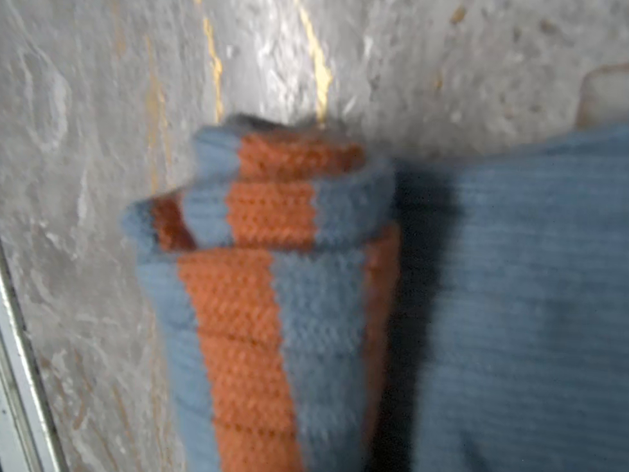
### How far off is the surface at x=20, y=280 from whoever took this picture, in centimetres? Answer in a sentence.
The range from the camera to the surface at x=20, y=280 is 13.5 cm.

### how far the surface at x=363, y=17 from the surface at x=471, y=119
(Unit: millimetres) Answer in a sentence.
Going straight from the surface at x=363, y=17 to the surface at x=471, y=119 covers 25 mm.

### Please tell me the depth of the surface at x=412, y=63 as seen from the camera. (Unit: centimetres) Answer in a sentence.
The estimated depth of the surface at x=412, y=63 from the camera is 7.5 cm.

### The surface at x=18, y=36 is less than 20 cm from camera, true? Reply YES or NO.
YES.

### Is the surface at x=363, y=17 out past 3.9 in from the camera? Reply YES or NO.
NO.

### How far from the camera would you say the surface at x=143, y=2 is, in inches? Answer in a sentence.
The range from the camera to the surface at x=143, y=2 is 3.7 in.

